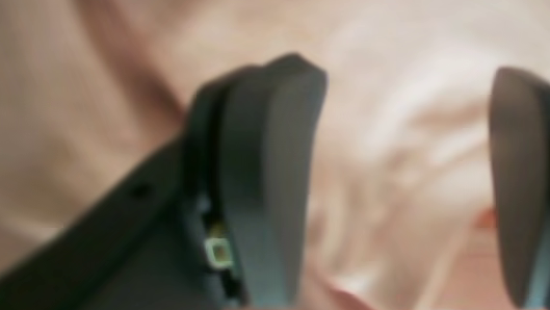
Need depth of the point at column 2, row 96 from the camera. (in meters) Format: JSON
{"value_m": 0.149}
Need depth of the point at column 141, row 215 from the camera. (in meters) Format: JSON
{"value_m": 0.081}
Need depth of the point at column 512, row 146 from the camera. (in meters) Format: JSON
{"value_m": 0.095}
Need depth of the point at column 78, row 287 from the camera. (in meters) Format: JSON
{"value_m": 0.069}
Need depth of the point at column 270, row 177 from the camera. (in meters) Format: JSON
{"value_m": 0.087}
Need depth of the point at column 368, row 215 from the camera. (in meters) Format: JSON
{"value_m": 0.142}
